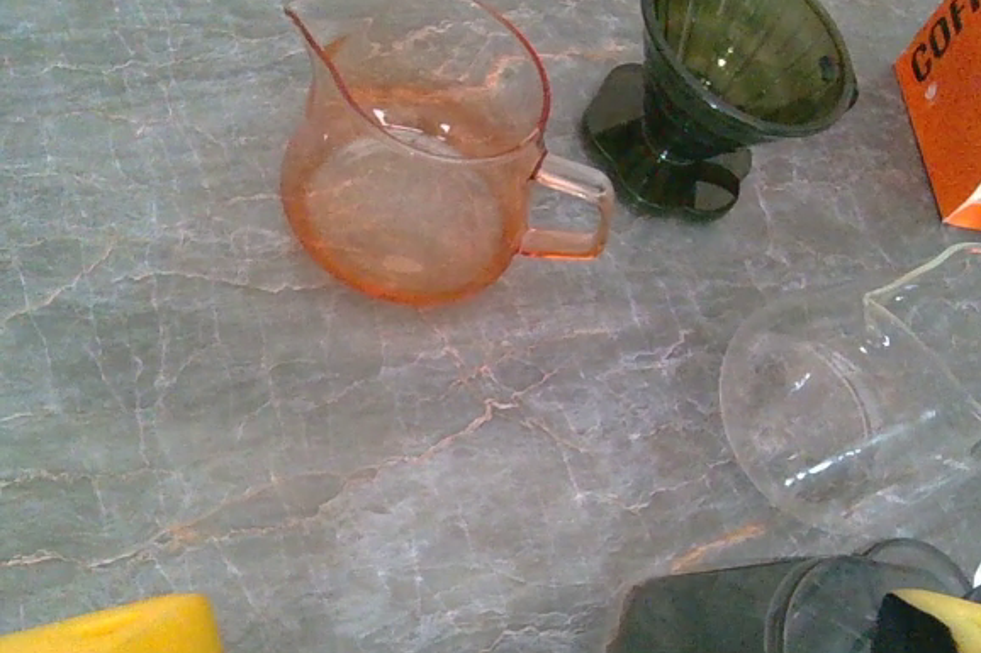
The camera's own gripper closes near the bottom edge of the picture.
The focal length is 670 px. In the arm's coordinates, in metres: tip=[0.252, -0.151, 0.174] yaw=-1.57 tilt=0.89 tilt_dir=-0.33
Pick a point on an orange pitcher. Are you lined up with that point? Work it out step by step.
Orange pitcher: at (416, 155)
Spot straight below the gripper: (380, 637)
Error right in the image: about -0.011 m (measured parallel to the ground, though from here the point appears right of the landing spot)
Error up in the image: about 0.142 m
Image right, in the arm's axes = (cos(yaw), sin(yaw)) = (cos(-1.57), sin(-1.57)) = (0.001, -1.000)
Image up, in the arm's axes = (-sin(yaw), cos(yaw)) = (1.000, 0.001)
Move = error right * image right + error up * image up = -0.011 * (0.001, -1.000) + 0.142 * (1.000, 0.001) = (0.142, 0.011) m
Target = tip + move = (0.252, -0.151) + (0.142, 0.011) = (0.394, -0.140) m
Distance to move = sqrt(0.142^2 + 0.011^2) = 0.142 m
Lined up (within 0.02 m)? 0.142 >= 0.02, so no
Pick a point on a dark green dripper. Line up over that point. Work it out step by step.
Dark green dripper: at (749, 66)
Spot straight below the gripper: (380, 637)
Error right in the image: about 0.152 m
Error up in the image: about 0.263 m
Image right, in the arm's axes = (cos(yaw), sin(yaw)) = (cos(-1.57), sin(-1.57)) = (0.001, -1.000)
Image up, in the arm's axes = (-sin(yaw), cos(yaw)) = (1.000, 0.001)
Move = error right * image right + error up * image up = 0.152 * (0.001, -1.000) + 0.263 * (1.000, 0.001) = (0.263, -0.152) m
Target = tip + move = (0.252, -0.151) + (0.263, -0.152) = (0.515, -0.303) m
Distance to move = sqrt(0.263^2 + (-0.152)^2) = 0.304 m
Already lined up (within 0.02 m)? 0.304 >= 0.02, so no
